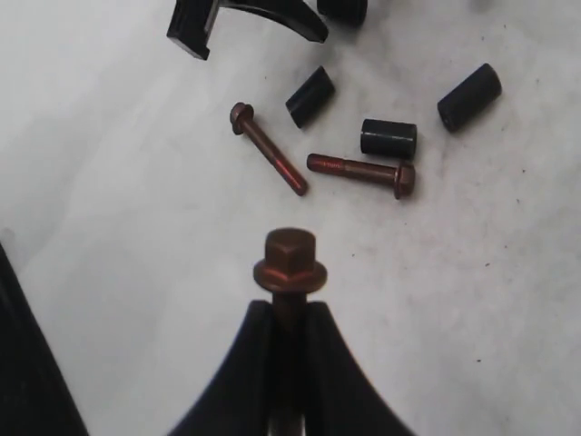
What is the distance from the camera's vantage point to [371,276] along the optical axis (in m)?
0.247

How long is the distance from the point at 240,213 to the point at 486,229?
0.147 meters

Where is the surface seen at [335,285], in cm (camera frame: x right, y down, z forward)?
(2.3, 4.9, 25.4)

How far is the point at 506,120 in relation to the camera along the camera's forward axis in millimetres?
238

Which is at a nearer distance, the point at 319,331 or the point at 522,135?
the point at 319,331

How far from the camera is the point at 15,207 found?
0.366 m

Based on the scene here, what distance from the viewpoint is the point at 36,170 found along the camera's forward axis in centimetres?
36.3

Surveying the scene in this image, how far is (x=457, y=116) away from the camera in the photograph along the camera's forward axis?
0.241m

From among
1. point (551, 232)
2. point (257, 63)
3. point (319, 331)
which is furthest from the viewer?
point (257, 63)

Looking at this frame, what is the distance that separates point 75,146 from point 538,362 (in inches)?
13.35

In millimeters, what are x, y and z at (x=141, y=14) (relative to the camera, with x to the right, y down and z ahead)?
(-122, -147, 357)

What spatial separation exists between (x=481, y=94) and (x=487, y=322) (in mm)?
116

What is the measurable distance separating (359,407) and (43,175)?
1.181 feet

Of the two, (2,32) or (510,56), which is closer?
(510,56)

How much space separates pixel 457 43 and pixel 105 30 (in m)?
0.272

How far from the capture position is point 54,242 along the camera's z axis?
0.347 metres

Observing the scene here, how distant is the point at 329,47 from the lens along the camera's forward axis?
292 mm

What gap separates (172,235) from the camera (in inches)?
12.19

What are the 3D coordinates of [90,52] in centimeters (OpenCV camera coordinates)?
(-16.6, -11.9, 36.6)

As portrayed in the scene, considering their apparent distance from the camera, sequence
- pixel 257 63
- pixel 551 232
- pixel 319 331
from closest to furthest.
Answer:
pixel 319 331 < pixel 551 232 < pixel 257 63

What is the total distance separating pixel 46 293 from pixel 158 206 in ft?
0.381

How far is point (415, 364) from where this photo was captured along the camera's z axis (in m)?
0.229

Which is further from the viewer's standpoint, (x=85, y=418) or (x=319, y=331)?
(x=85, y=418)
